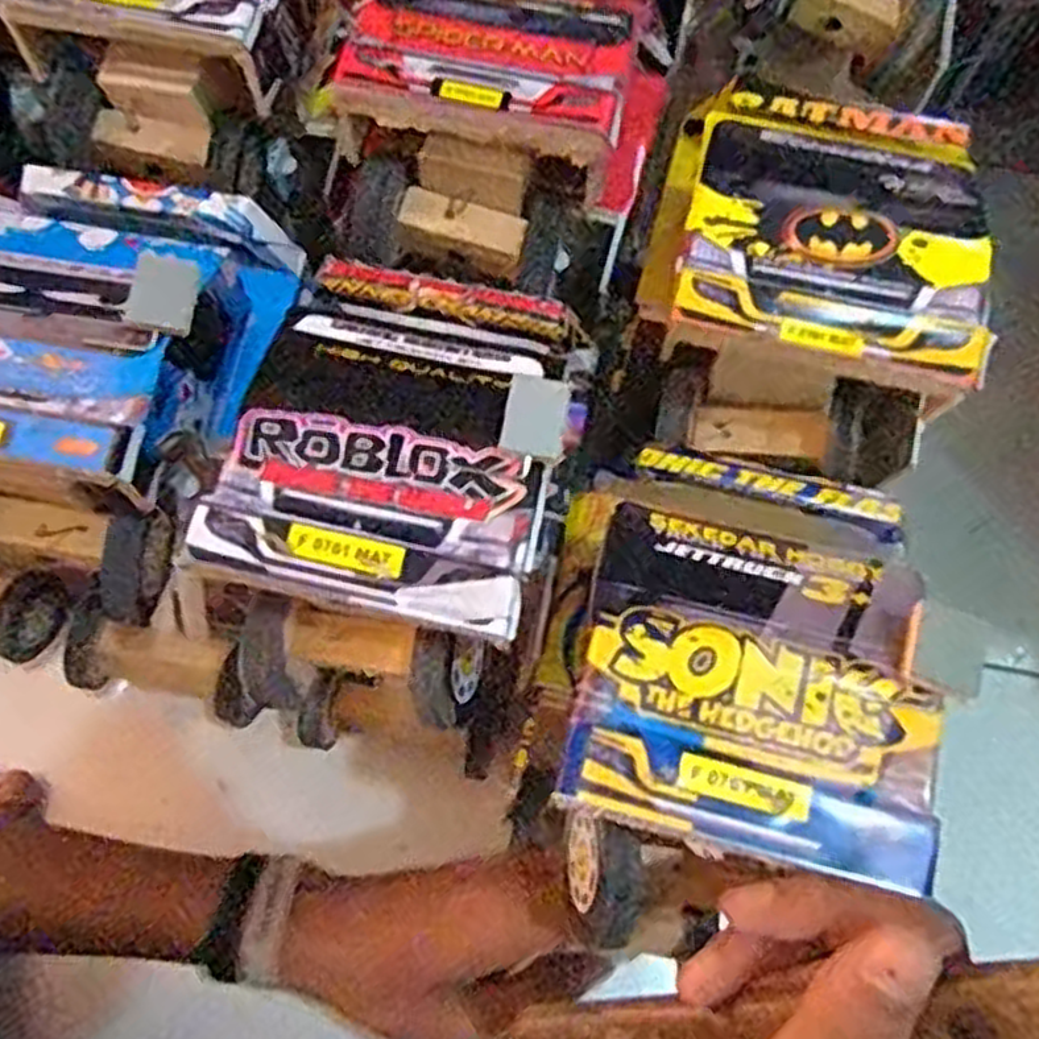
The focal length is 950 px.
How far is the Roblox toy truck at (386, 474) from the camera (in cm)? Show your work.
Opposite edges: (430, 278), (320, 747)
Physical size ≈ 16.6 cm
Size in pixels = sqrt((430 - 320)^2 + (747 - 278)^2) = 482 px
Depth = focal length * physical size / size in pixels = 950 * 16.6 / 482 = 32.7 cm
